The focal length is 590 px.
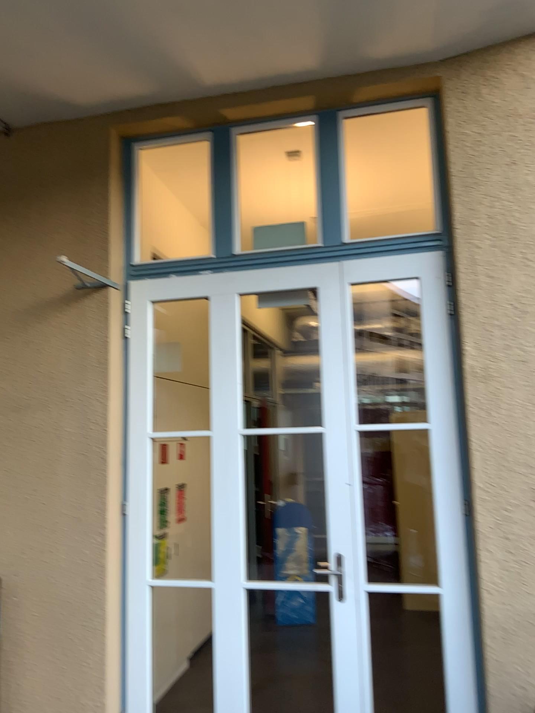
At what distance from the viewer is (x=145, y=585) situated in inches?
124

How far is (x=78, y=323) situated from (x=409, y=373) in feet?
6.08

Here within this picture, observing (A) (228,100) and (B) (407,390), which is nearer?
(B) (407,390)

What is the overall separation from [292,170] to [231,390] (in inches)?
73.7

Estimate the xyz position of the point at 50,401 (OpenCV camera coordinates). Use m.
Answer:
(-1.21, 0.29, 3.33)

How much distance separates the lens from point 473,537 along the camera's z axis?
2807mm

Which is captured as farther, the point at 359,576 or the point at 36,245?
the point at 36,245

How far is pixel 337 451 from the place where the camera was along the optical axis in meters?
3.02

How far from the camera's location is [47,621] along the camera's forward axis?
3146 mm

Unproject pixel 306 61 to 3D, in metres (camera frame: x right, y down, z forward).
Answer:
(0.20, -1.45, 2.98)

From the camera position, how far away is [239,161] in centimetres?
403

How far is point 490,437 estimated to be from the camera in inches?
108

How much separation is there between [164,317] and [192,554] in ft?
6.36

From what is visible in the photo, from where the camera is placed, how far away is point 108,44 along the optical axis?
109 inches

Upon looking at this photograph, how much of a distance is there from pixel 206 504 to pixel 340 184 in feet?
8.70

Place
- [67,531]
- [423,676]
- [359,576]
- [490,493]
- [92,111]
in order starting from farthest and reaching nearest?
[423,676] > [92,111] > [67,531] > [359,576] > [490,493]

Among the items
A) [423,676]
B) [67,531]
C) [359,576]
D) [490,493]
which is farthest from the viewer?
[423,676]

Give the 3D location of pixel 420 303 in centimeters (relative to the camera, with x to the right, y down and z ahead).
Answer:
(80, -23, 307)

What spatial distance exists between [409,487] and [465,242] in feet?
4.11

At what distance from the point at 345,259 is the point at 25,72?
1892 mm

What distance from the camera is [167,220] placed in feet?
14.0

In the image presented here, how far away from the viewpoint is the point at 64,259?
343 centimetres

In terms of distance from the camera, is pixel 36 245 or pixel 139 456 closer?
pixel 139 456
